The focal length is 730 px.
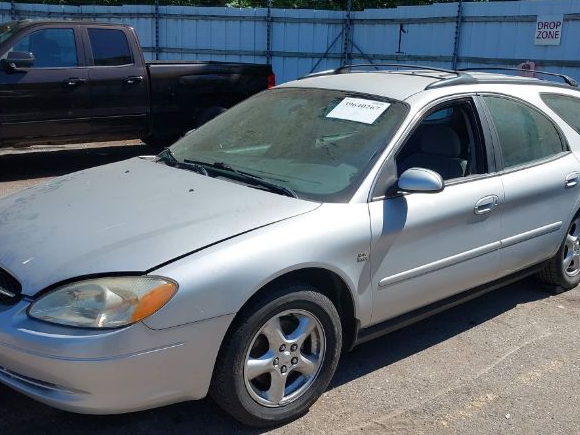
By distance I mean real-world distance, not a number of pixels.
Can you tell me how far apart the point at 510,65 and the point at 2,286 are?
10.2 meters

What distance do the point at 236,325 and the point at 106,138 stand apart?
676 centimetres

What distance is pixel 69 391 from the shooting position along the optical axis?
302cm

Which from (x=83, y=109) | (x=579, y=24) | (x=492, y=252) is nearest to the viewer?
(x=492, y=252)

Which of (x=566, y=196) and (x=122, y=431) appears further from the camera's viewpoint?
(x=566, y=196)

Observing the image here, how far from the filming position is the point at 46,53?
8.91 meters

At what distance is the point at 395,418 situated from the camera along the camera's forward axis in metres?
3.65

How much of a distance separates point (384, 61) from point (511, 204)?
9.31 m

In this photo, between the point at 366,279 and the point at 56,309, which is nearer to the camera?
the point at 56,309

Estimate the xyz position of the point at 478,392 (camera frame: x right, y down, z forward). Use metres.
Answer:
(1.04, 0.96, 3.95)

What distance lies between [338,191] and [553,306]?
7.91 feet

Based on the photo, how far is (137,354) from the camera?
2993 mm

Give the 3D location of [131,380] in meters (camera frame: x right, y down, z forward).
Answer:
(-0.66, 0.68, 3.02)

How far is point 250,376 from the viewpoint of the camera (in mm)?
3347

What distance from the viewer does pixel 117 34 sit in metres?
9.42

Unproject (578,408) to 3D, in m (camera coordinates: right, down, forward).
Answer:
(1.54, 1.02, 3.81)

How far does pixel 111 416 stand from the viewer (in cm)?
358

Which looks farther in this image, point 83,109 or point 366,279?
point 83,109

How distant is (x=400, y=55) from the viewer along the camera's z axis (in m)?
13.5

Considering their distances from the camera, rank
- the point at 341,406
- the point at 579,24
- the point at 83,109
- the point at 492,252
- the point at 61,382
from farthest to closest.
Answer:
the point at 579,24 > the point at 83,109 > the point at 492,252 > the point at 341,406 > the point at 61,382

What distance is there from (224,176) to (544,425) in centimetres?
213

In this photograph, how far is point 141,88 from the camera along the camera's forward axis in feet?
31.1

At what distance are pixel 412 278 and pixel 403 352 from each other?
63cm
